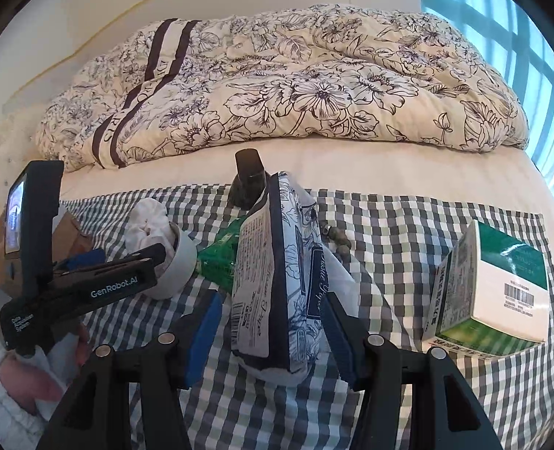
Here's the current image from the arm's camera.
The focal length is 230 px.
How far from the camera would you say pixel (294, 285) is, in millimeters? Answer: 106 millimeters
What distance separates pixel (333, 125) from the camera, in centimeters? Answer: 30.2 centimeters
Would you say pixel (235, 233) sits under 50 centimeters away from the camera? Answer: yes
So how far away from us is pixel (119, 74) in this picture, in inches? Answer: 19.8 inches
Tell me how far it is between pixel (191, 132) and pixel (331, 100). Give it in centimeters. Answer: 23.3 centimeters
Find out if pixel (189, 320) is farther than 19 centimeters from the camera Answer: no
